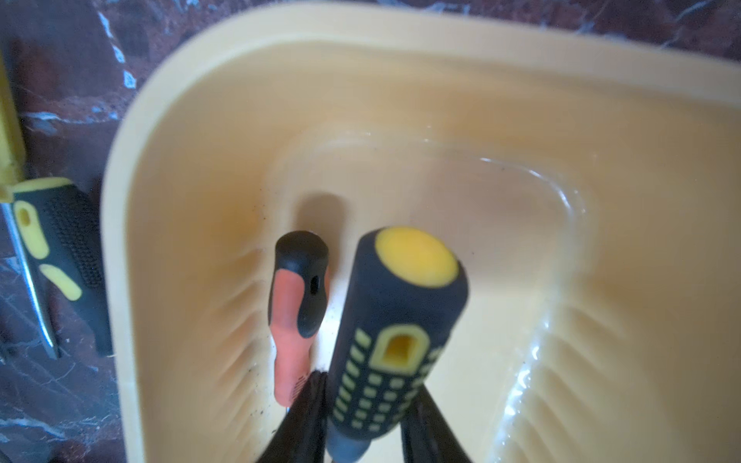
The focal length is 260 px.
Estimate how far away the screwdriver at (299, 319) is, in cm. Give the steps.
Physical size ≈ 2.2 cm
Edges: (267, 315), (321, 322)
Apparent size = sqrt((321 - 267)^2 + (322 - 315)^2) = 54 px
Depth = focal length * physical size / apparent size = 260 * 2.2 / 54 = 10.6 cm
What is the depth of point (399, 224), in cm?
11.6
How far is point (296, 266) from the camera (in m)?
0.099
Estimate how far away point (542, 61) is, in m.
0.045
